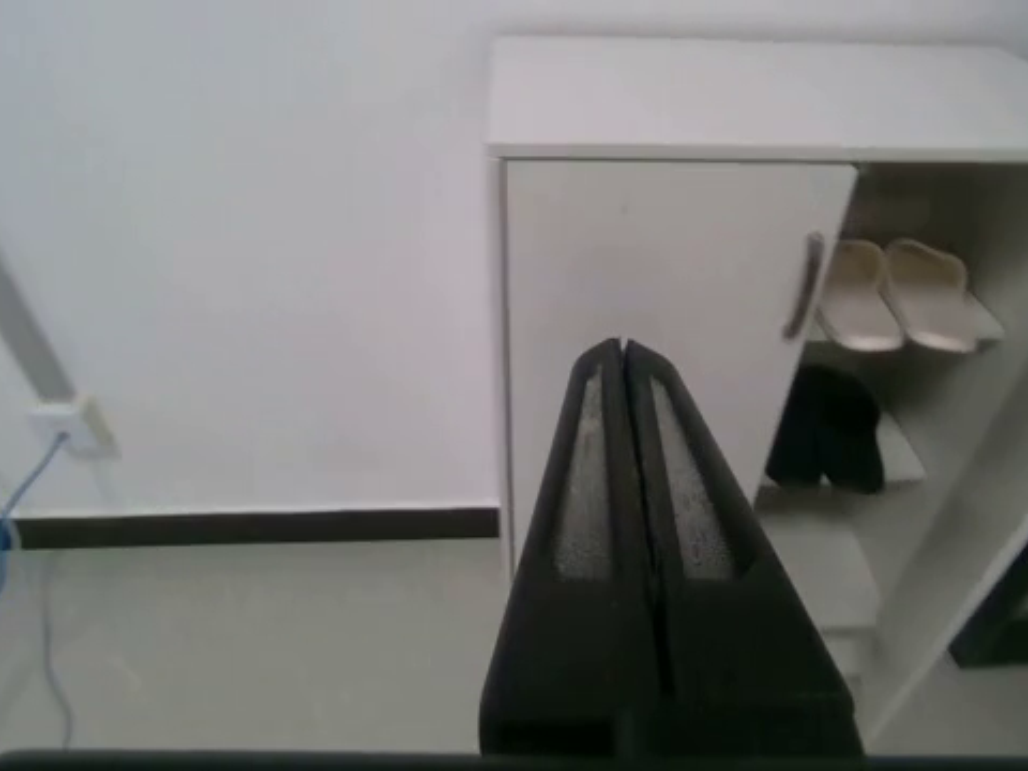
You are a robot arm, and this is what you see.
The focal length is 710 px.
the slippers depth (from camera): 66.8 cm
gripper opening for the slippers: 7.8 cm
the slippers to the cabinet dist: 32.4 cm
lens-to-cabinet distance: 48.0 cm
